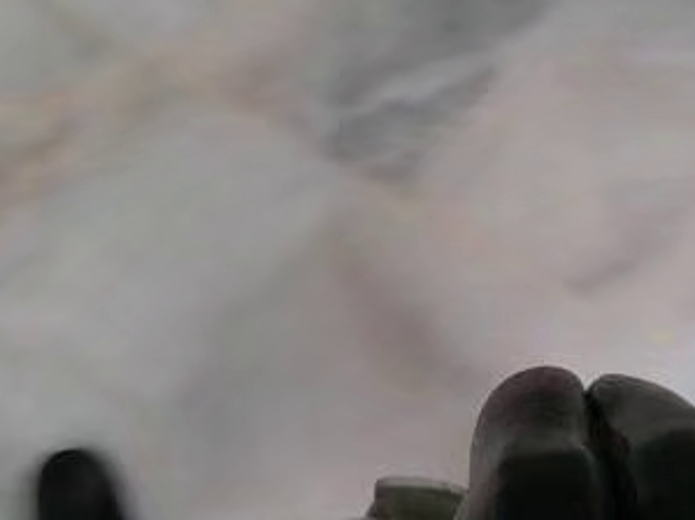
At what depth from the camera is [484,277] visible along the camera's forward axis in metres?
0.65

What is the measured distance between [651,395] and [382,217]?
600mm

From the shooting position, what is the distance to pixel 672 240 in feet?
2.06

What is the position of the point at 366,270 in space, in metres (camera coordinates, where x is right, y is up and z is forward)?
(0.015, -0.009, 0.677)

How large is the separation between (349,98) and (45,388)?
0.31m

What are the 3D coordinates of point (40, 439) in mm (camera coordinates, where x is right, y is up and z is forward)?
(-220, -133, 711)

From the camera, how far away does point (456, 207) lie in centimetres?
66.8

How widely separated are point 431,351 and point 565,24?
0.26 m

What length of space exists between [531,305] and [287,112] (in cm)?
23.4

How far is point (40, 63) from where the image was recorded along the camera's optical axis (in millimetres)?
839

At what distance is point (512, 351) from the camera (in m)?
0.64

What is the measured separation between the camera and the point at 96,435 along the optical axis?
702 millimetres

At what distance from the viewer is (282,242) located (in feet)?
2.29

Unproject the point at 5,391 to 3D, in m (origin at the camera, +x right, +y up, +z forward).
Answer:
(-0.248, -0.099, 0.727)

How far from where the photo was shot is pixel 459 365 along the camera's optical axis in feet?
2.13

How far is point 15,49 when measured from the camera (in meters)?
0.85
